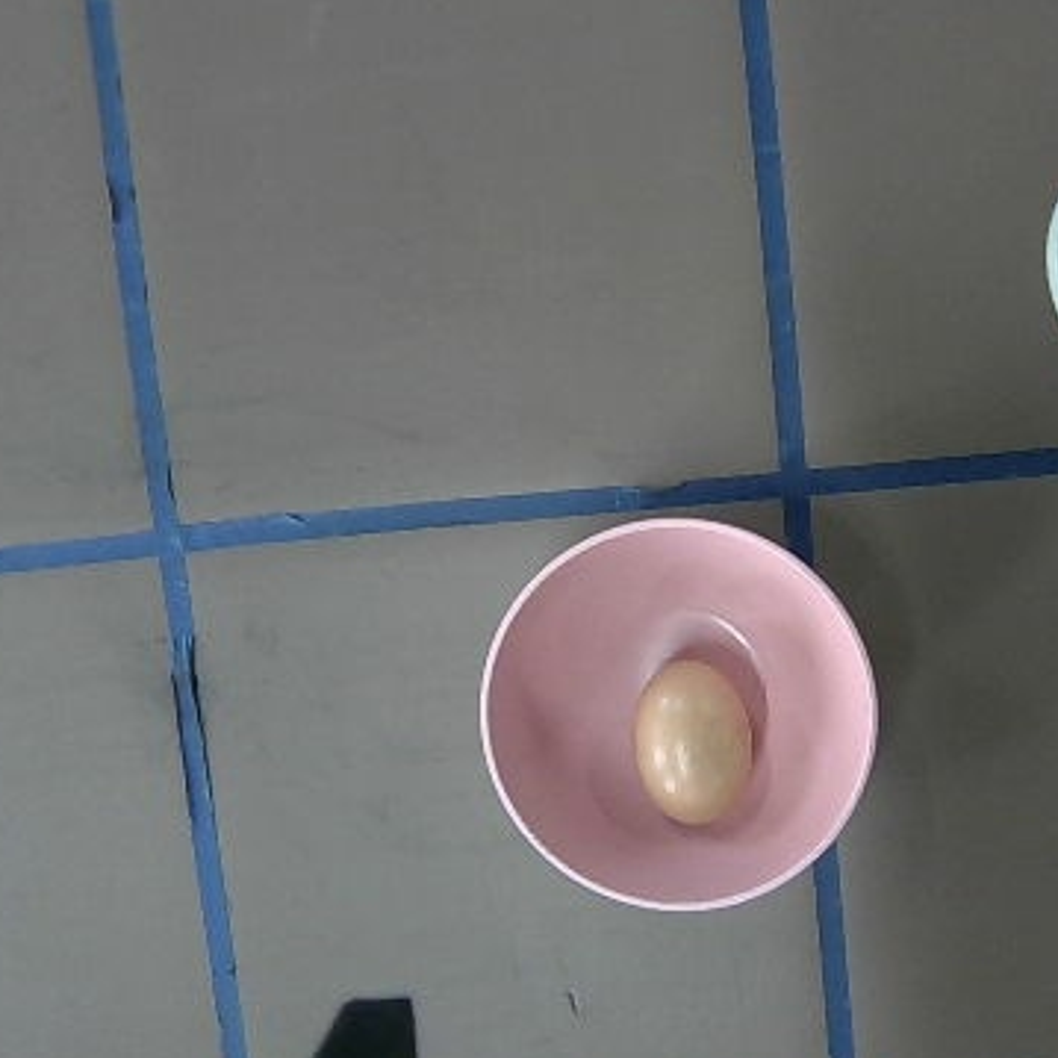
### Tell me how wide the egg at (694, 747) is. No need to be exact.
4 cm

